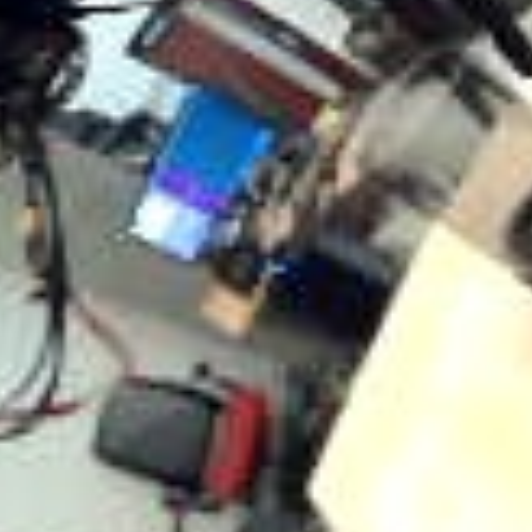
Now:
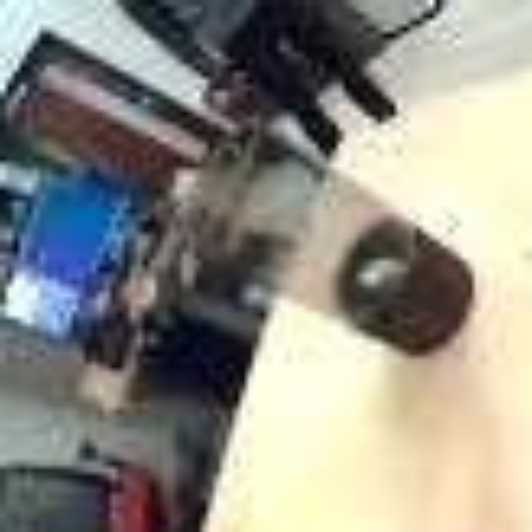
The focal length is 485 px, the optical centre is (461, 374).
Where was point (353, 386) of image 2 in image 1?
[505, 341]
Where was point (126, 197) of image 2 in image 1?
[267, 130]
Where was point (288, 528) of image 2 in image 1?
[411, 476]
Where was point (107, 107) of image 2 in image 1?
[246, 44]
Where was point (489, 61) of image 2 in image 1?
out of view
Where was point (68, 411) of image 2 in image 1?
[187, 332]
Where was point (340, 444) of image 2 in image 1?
[481, 399]
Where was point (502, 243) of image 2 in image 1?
out of view
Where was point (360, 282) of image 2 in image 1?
out of view
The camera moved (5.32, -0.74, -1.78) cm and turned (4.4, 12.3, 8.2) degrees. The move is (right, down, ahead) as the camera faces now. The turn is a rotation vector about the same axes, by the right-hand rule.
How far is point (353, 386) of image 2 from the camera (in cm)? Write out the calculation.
Same point in image 1: (505, 341)
Lens distortion: small
With the camera's turn undone = (505, 341) rotated by (-4.4, -12.3, -8.2) degrees = (398, 380)
Disparity in x = 398 - 353 = 45 px
Pixels from centre = 398 - 461 = -63 px
Depth = (focal length · move right - pixels from centre · move ahead) / disparity = (485 · 5.32 - (-63) · (-1.78)) / 45 = (2580.2 - 112.14) / 45 = 2468.06 / 45 = 54.8 cm
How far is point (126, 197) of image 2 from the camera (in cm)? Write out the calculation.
Same point in image 1: (267, 130)
Lens distortion: too large to triangulate
Depth ≈ 152.5 cm
